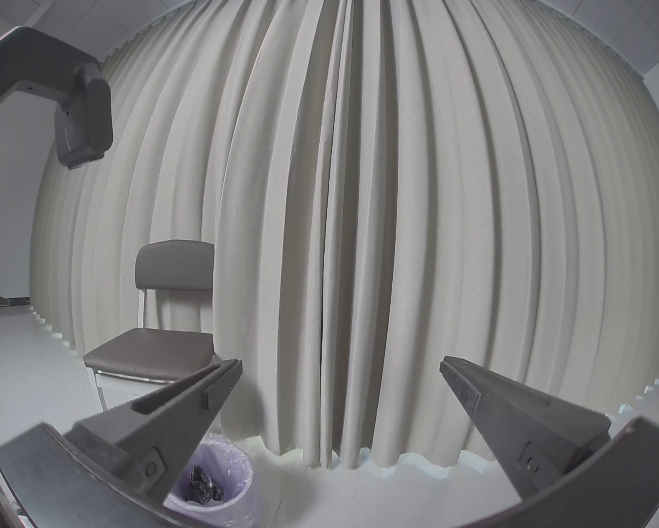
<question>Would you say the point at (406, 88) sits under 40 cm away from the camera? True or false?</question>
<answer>false</answer>
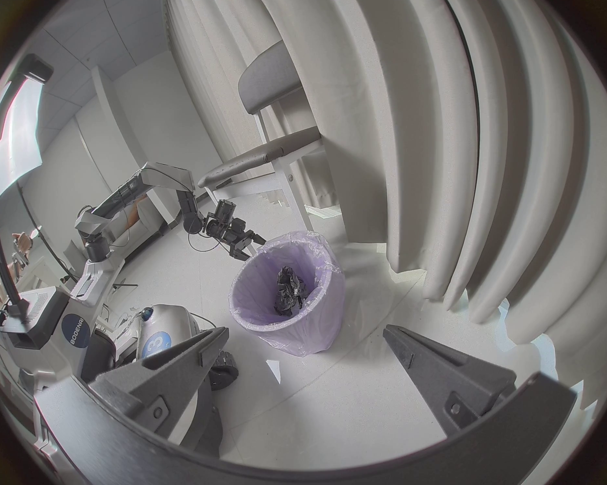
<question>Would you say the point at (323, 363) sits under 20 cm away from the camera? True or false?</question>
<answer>false</answer>
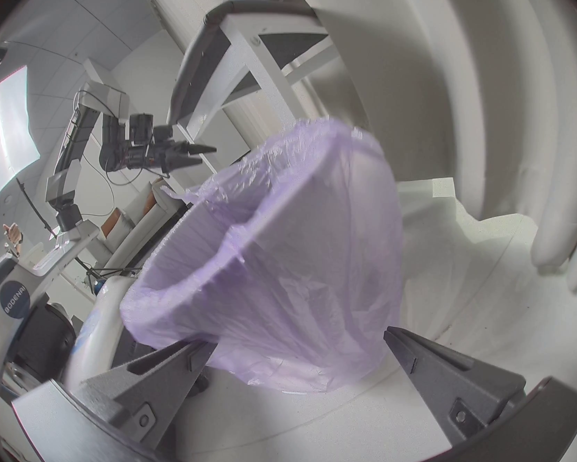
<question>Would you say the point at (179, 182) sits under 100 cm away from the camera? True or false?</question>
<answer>false</answer>
